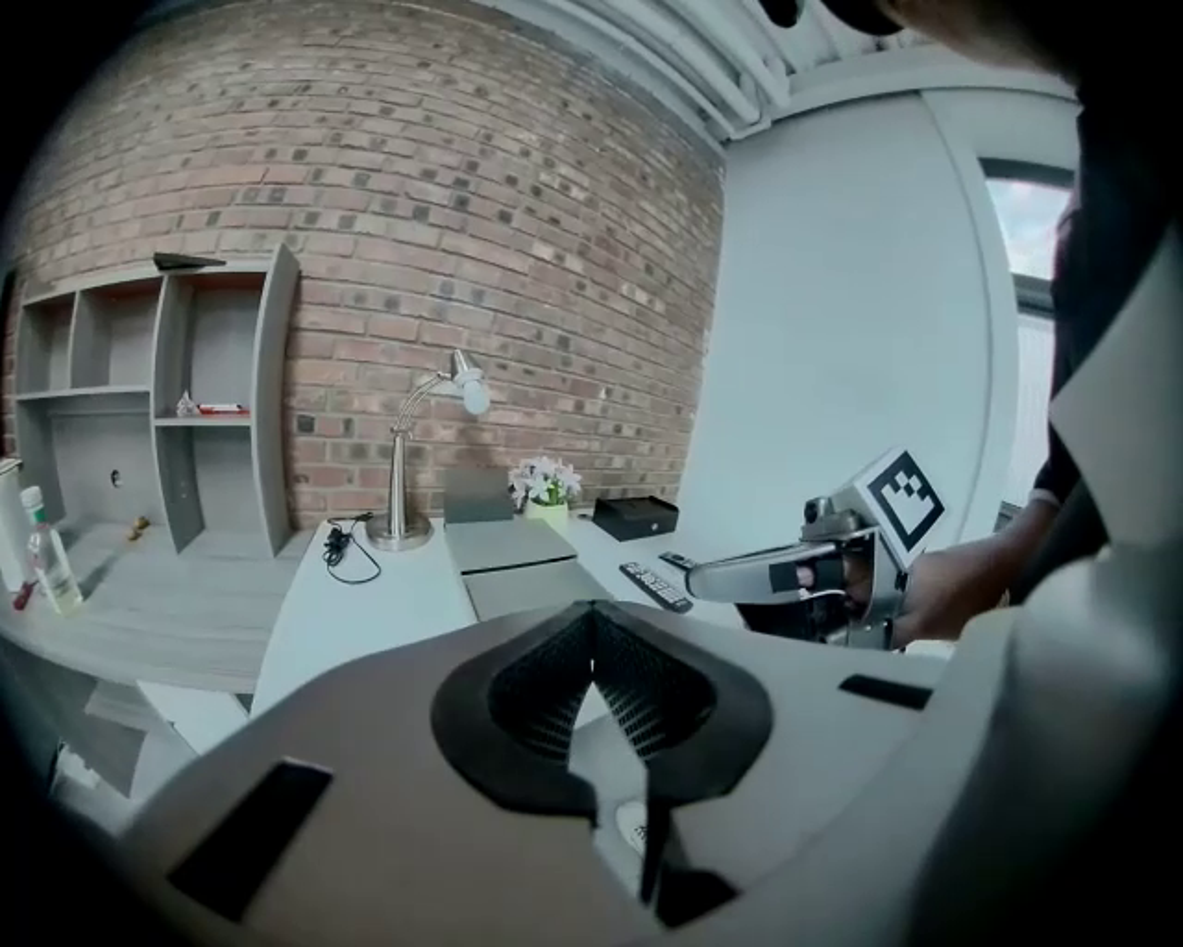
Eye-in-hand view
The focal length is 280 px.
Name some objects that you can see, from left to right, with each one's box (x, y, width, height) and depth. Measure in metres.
black cable: [322, 512, 61, 72]; 0.444 m
silver desk lamp: [366, 350, 124, 201]; 0.541 m
white flower pot: [523, 501, 46, 34]; 0.742 m
black box: [593, 496, 85, 46]; 0.753 m
black remote control: [619, 562, 74, 52]; 0.512 m

